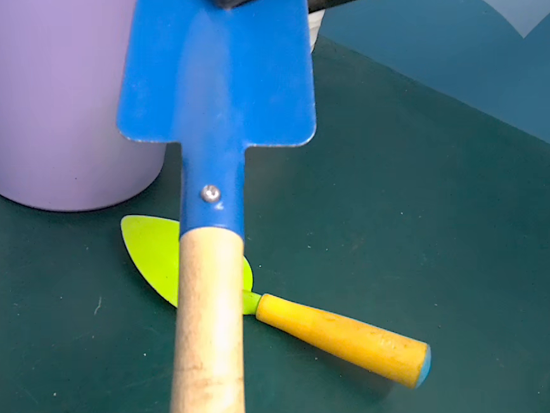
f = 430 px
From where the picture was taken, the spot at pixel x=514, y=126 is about 0.580 meters away.
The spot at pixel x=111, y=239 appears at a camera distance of 0.282 meters.
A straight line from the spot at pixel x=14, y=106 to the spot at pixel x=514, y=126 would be 0.556 meters long.
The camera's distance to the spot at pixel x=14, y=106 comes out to 0.239 meters.
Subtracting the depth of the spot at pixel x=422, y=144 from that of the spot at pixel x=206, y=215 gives -0.381 meters.
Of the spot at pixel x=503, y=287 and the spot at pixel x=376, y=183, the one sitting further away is the spot at pixel x=376, y=183.
